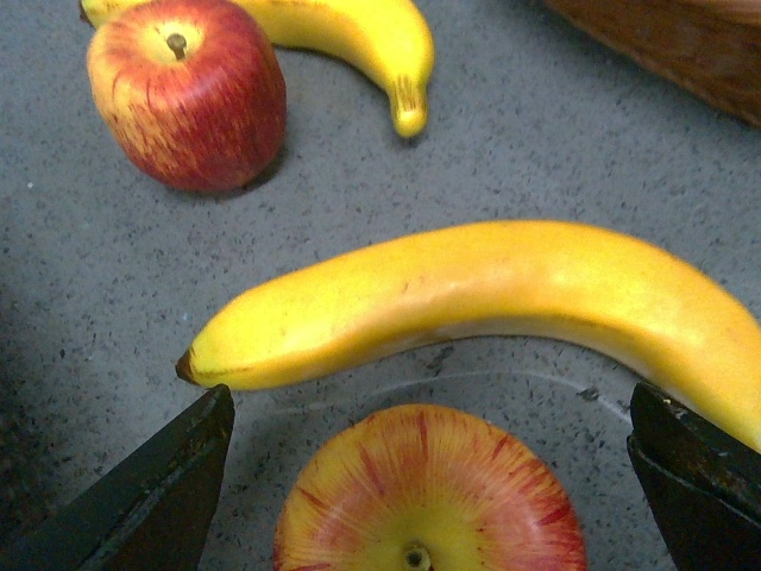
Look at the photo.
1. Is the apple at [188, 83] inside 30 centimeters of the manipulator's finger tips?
yes
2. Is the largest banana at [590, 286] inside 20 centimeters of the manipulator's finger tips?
yes
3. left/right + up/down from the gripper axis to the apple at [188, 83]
left 7.2 centimeters, up 5.1 centimeters
